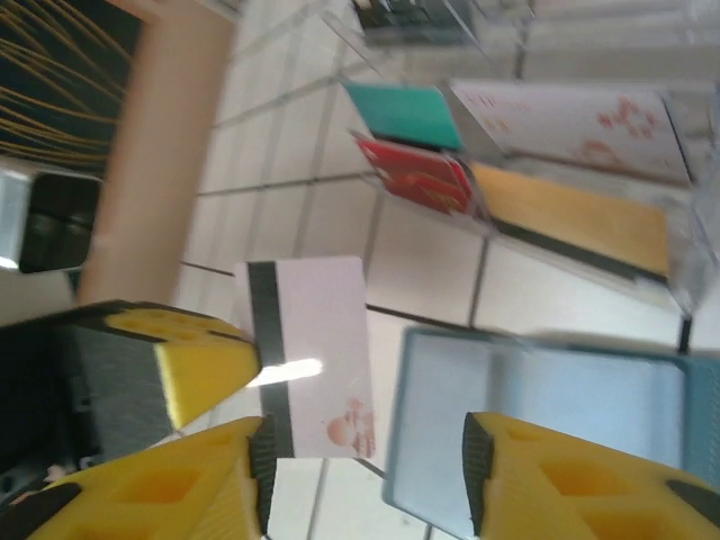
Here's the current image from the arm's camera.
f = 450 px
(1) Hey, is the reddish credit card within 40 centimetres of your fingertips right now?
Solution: Yes
